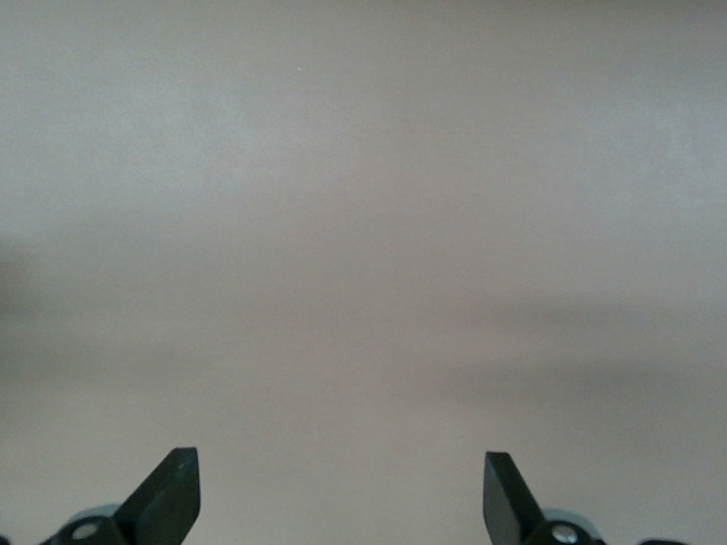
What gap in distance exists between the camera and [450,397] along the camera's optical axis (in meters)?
0.569

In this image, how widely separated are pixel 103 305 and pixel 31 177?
164 mm

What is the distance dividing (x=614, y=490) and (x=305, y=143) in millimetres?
550

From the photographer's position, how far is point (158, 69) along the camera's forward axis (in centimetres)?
53.3

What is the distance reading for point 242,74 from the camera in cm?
52.9

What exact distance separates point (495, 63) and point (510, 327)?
289 mm

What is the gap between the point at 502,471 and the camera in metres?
0.129

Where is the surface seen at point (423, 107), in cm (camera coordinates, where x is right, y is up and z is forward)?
(6.4, 17.8, 52.3)

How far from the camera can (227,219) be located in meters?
0.556

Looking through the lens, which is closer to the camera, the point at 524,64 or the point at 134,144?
the point at 524,64

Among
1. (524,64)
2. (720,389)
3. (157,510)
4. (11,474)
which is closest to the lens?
(157,510)

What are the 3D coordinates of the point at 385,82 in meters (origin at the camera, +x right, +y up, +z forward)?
(0.024, 0.203, 0.521)

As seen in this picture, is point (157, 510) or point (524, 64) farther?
point (524, 64)

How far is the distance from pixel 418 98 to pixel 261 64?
17.2cm

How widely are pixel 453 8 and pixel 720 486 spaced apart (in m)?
0.631

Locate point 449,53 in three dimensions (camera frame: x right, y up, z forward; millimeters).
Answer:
(91, 231, 512)

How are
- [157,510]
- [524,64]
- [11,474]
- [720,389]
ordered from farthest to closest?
[11,474]
[720,389]
[524,64]
[157,510]

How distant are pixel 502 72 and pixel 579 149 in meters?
0.118

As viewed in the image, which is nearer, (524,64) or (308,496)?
(524,64)

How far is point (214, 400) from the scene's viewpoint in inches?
23.21

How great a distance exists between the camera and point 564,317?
0.545 metres

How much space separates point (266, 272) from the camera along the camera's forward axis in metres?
0.562

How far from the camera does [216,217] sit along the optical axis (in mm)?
556
